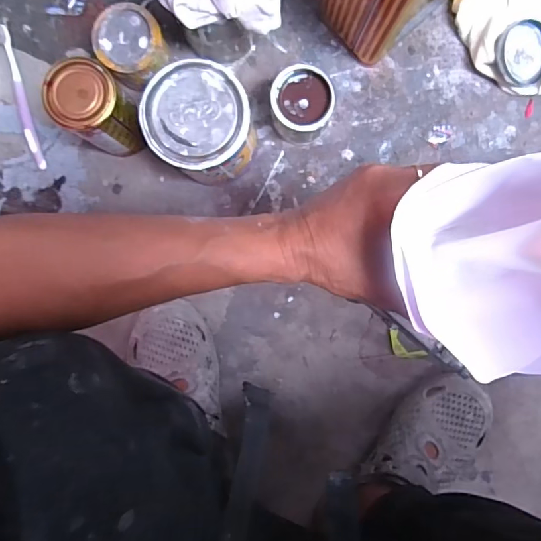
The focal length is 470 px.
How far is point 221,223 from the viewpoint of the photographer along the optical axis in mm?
297

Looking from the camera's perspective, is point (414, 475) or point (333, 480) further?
point (414, 475)

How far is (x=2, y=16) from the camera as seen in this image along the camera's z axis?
0.598 m

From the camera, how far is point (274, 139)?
0.595 metres

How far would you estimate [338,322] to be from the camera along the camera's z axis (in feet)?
1.966

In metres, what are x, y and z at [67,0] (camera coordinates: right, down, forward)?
(-0.253, -0.339, 0.591)

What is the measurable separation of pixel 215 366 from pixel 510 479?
0.413 metres

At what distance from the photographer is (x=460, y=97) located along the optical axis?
0.590 m

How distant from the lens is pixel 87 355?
0.242 metres

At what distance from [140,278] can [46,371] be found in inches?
2.80

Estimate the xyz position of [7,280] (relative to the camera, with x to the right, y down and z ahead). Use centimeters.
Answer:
(-12.8, 0.5, 23.5)

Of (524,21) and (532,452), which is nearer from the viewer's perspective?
(524,21)

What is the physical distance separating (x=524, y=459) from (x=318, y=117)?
51.6 centimetres

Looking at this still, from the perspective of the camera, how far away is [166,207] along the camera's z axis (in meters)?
0.602

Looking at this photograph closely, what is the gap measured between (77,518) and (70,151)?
1.692 feet

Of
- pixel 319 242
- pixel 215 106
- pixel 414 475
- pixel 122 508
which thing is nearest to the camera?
pixel 122 508

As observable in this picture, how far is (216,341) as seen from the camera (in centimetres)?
60.8

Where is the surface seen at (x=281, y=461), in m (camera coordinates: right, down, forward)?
(0.016, 0.250, 0.619)

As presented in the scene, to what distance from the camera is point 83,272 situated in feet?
0.836

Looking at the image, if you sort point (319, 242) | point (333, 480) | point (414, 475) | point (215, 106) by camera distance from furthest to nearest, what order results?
point (414, 475) > point (215, 106) > point (333, 480) > point (319, 242)

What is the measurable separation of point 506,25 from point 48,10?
0.568 metres

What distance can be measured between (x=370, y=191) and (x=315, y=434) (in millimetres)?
424

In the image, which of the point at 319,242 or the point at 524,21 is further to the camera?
the point at 524,21
